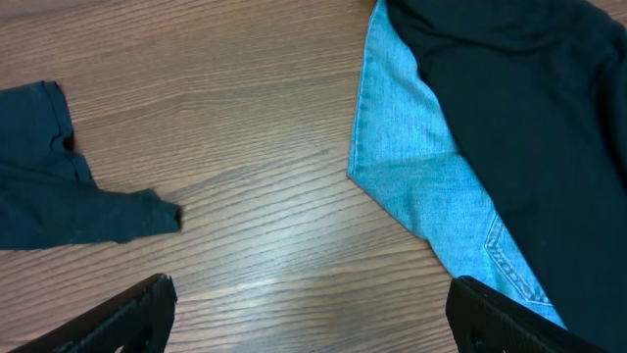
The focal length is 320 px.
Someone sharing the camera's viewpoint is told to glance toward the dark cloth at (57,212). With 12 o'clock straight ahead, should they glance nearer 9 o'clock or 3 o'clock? 9 o'clock
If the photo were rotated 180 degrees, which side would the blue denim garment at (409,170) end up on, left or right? left
